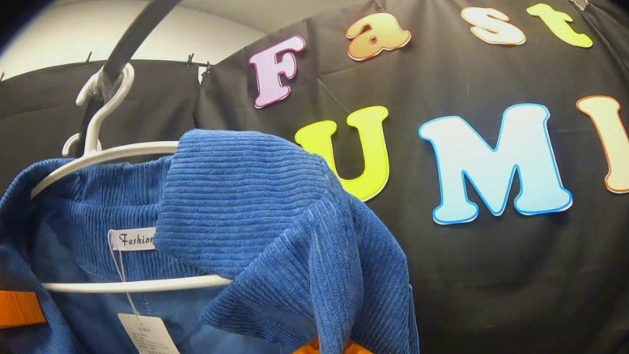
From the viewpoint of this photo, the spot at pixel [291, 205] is 0.124m away.
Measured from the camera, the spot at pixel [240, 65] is 1.073m away.
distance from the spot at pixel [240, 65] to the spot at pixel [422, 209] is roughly 1.031m
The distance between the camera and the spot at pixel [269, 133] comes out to 0.975m.
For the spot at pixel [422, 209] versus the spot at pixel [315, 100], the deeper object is the spot at pixel [315, 100].
